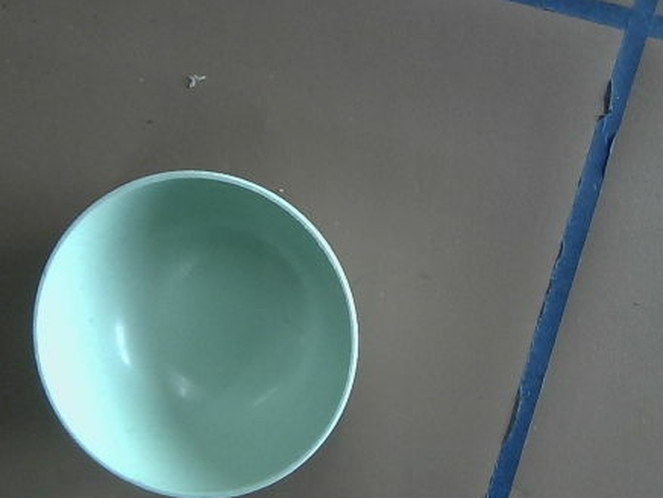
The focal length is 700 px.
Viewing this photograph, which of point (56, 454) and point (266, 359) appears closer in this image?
point (266, 359)

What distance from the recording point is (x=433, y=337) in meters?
0.33

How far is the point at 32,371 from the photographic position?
1.176 feet

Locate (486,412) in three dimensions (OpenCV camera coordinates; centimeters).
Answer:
(7.3, 7.7, 33.2)

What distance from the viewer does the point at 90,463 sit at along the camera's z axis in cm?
36.3

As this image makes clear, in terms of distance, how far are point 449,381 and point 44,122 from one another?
23.1cm

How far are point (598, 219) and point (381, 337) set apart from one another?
11.5 cm

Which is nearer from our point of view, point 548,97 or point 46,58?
point 548,97

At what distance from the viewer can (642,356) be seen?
1.044 ft

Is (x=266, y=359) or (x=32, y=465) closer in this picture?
(x=266, y=359)

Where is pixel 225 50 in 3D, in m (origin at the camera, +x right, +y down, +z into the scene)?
(-0.050, -0.093, 0.329)

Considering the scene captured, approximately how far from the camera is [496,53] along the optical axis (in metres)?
0.31

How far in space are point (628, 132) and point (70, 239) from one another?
0.804 ft

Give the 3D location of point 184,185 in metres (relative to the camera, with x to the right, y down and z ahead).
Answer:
(-0.059, -0.026, 0.288)

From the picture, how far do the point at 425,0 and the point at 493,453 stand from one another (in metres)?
0.21

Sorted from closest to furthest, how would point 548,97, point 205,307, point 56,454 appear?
point 548,97 → point 205,307 → point 56,454

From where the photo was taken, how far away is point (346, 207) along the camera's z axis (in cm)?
33.1

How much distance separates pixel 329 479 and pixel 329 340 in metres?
0.08

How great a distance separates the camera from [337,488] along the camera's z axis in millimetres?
347

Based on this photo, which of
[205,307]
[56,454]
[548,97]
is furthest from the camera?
[56,454]

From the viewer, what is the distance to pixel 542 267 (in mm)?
320

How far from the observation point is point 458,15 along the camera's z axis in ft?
1.02

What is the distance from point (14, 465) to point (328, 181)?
21.2 cm
